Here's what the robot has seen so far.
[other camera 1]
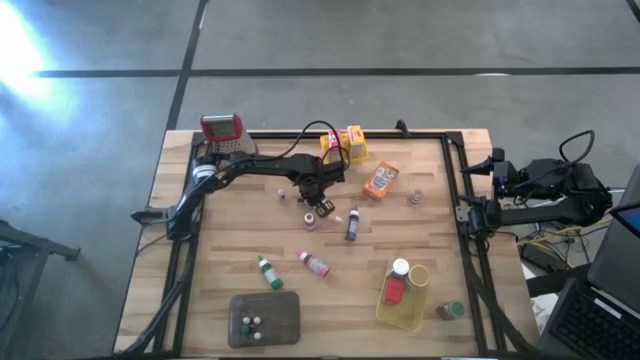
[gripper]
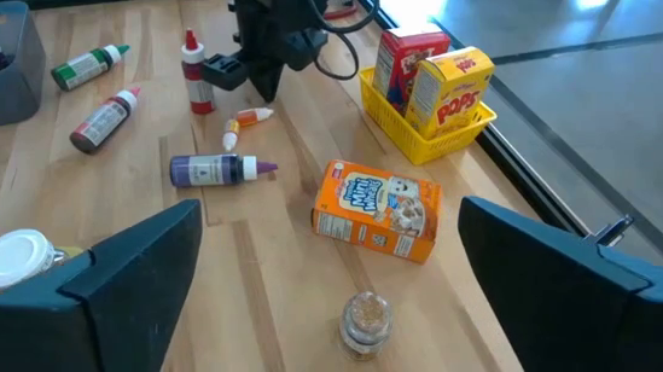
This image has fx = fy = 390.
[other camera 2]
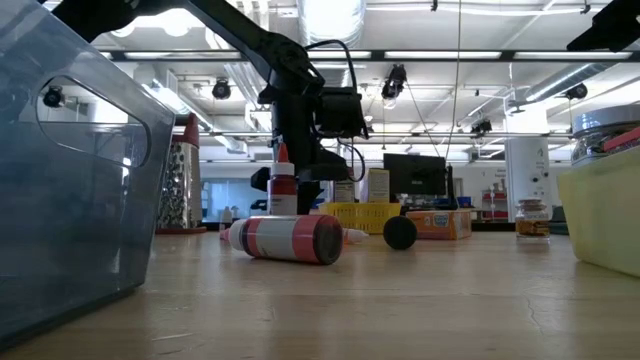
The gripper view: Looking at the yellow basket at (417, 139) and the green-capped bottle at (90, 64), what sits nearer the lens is the yellow basket.
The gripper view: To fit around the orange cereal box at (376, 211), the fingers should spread 0.083 metres.
